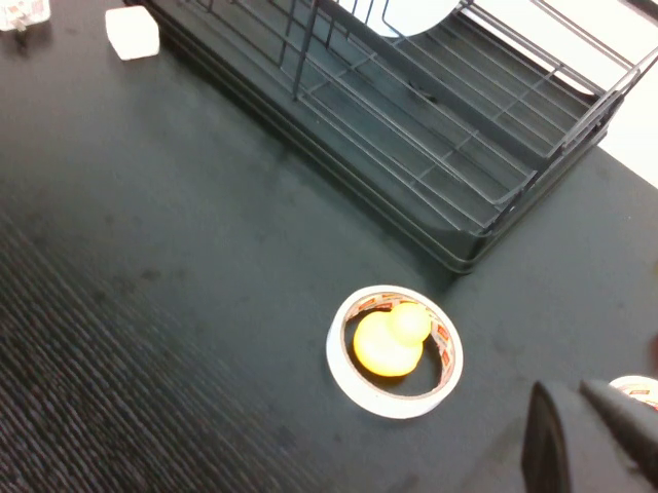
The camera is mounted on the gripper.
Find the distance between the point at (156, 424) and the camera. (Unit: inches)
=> 14.5 in
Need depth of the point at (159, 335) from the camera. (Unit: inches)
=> 15.8 in
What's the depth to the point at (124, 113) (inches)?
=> 19.8 in
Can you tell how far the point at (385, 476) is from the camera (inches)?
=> 15.0 in
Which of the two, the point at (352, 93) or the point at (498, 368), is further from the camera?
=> the point at (352, 93)
